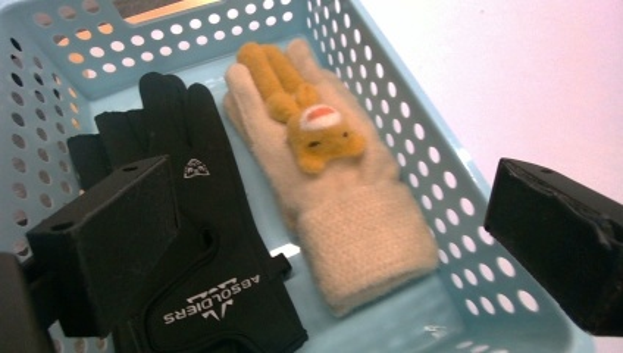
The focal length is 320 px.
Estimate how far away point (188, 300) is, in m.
0.163
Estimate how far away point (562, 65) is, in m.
0.282
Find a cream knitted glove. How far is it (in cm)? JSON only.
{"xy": [351, 211], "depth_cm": 17.4}
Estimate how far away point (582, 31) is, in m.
0.300
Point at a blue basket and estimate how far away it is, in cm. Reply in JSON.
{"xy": [77, 58], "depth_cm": 23.0}
